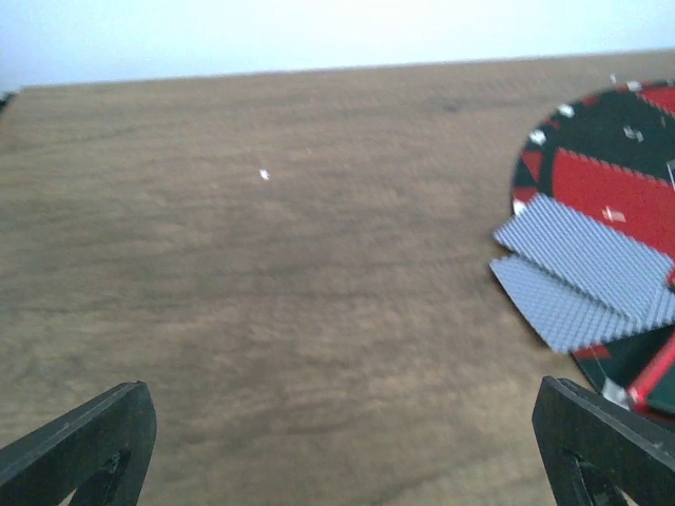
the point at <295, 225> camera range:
26 cm.
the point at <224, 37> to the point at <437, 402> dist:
38 cm.
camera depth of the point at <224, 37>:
39 cm.
